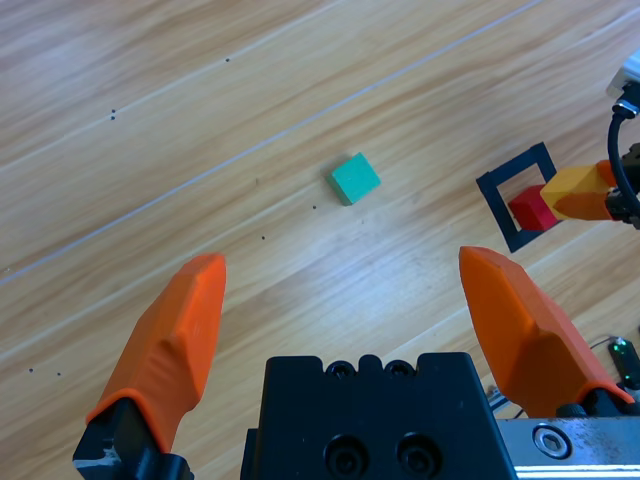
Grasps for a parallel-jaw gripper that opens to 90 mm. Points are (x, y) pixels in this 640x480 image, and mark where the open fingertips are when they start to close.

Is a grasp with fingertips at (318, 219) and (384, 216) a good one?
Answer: No

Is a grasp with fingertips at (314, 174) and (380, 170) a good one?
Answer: Yes

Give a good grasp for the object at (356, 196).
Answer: [[339, 153], [360, 208]]

